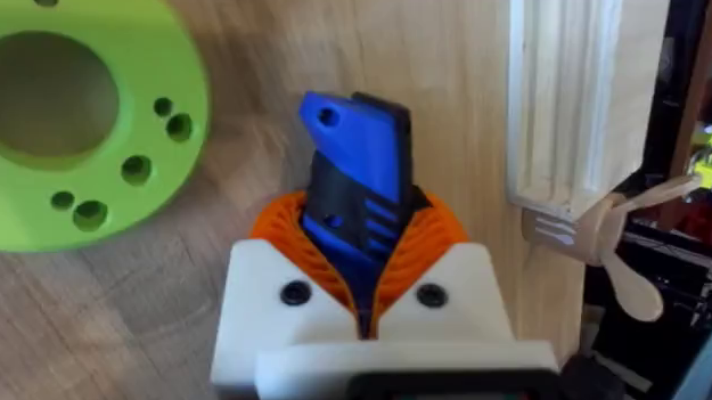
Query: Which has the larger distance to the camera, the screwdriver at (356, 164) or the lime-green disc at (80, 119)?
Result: The farther one is the screwdriver.
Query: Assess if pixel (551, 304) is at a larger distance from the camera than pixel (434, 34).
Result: yes
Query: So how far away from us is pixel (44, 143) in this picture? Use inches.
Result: Around 4.8 in.
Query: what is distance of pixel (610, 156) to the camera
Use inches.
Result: The depth is 11.4 in.
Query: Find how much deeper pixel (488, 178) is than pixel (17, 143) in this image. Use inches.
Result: Depth difference is 6.9 in.
